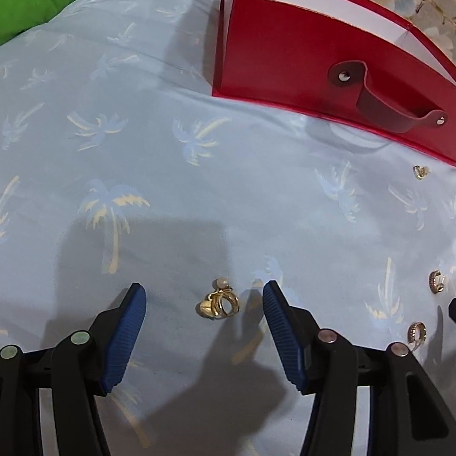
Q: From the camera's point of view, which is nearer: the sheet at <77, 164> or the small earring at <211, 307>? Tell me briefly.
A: Going with the small earring.
